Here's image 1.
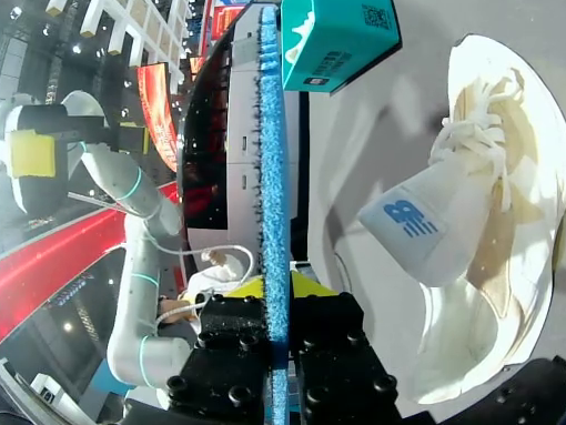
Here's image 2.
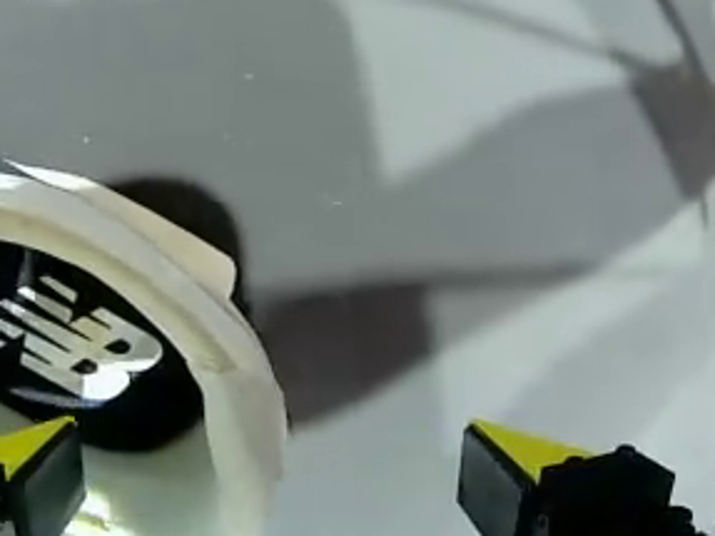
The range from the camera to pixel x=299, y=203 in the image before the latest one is 269.1 cm.
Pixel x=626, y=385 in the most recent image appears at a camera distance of 34.1 cm.
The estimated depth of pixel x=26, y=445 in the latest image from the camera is 8.0 cm.
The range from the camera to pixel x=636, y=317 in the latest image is 33.0 cm.
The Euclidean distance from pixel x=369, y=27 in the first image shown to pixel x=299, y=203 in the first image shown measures 245.4 cm.
